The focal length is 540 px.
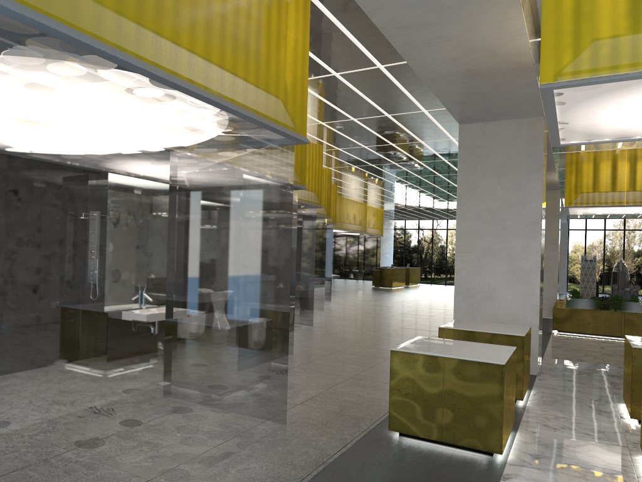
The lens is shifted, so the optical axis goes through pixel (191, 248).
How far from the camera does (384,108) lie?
1282 centimetres

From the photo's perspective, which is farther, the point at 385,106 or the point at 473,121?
the point at 385,106

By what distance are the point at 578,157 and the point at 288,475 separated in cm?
1704

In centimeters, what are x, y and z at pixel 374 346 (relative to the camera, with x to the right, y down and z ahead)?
(479, 253, 1399)

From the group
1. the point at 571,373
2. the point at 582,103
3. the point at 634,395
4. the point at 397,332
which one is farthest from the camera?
the point at 397,332

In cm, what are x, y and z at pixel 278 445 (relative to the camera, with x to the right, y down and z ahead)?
(105, 239, 652)

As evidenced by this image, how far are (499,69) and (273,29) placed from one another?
4.40m

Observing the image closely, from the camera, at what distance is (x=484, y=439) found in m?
6.28

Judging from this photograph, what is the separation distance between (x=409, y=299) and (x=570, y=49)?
26.9 m

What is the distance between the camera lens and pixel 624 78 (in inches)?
202

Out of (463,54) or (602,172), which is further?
(602,172)

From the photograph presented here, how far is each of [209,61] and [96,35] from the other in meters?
1.58

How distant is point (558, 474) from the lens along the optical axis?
233 inches

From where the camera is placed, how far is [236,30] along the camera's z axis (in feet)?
19.0

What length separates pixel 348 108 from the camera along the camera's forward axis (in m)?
12.9

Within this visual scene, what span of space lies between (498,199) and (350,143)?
6082 mm

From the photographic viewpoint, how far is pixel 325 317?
19.9 m

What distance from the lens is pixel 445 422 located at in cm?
653

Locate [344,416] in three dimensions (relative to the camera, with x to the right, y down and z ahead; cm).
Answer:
(222, 243, 778)

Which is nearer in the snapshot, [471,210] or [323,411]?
[323,411]

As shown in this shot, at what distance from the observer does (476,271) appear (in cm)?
1176

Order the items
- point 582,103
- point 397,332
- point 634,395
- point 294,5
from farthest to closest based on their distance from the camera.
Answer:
point 397,332
point 634,395
point 294,5
point 582,103

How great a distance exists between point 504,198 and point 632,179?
8.40 metres
